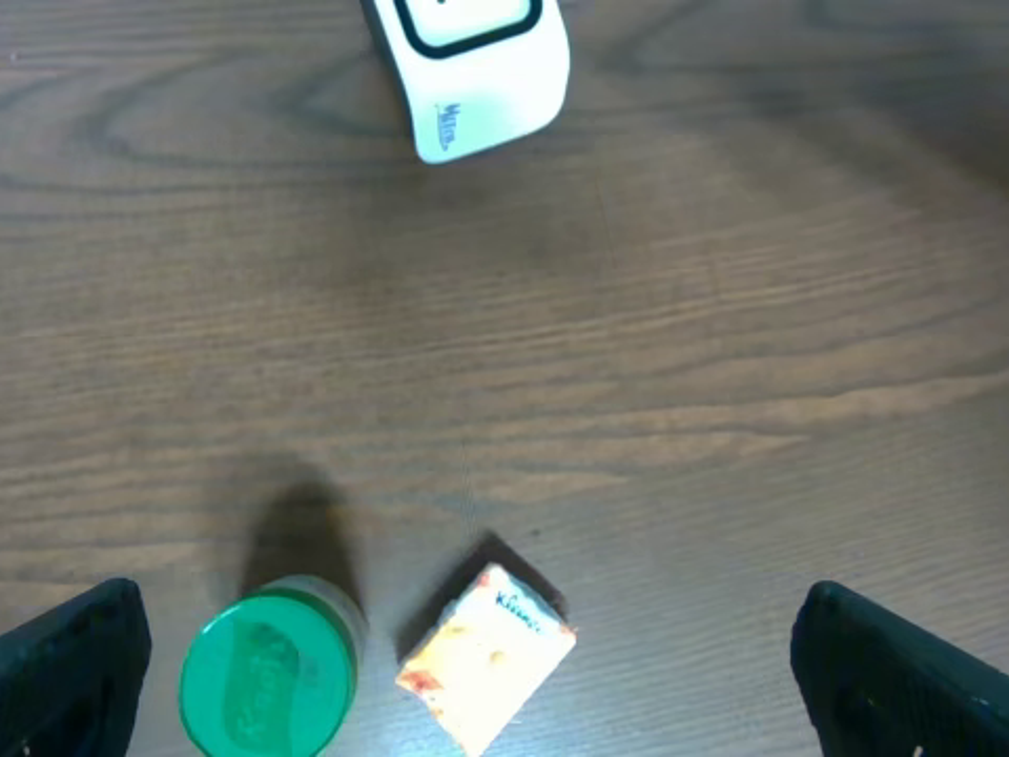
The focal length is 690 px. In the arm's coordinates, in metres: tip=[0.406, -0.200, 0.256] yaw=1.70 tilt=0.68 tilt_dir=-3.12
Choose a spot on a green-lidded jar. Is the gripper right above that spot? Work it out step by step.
Green-lidded jar: at (276, 652)
Spot straight below the gripper: (417, 556)
Error right in the picture ~ -0.055 m
Error up in the picture ~ -0.033 m
Picture right, in the arm's axes = (cos(yaw), sin(yaw)) = (cos(1.70), sin(1.70)) = (-0.129, 0.992)
Picture up, in the arm's axes = (-sin(yaw), cos(yaw)) = (-0.992, -0.129)
Move = error right * picture right + error up * picture up = -0.055 * (-0.129, 0.992) + (-0.033) * (-0.992, -0.129) = (0.040, -0.050) m
Target = tip + move = (0.406, -0.200) + (0.040, -0.050) = (0.446, -0.250) m
Distance to move = sqrt(0.040**2 + (-0.050)**2) = 0.064 m
Lined up (within 0.02 m)? 0.064 >= 0.02, so no
